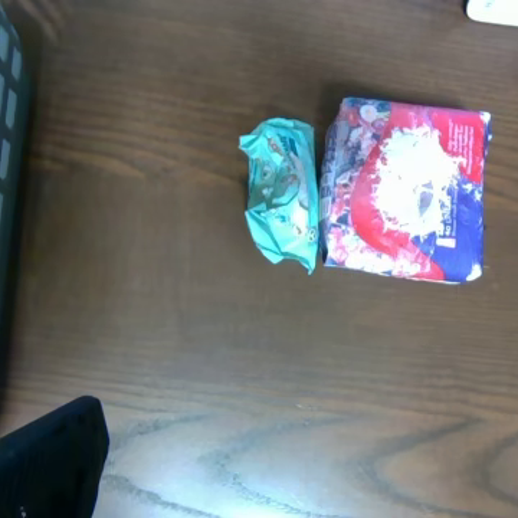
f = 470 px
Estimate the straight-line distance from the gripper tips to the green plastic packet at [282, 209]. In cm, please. 26.1 centimetres away.
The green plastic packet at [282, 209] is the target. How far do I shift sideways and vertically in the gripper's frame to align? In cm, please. It's 3.2 centimetres left and 4.6 centimetres down in the gripper's frame.
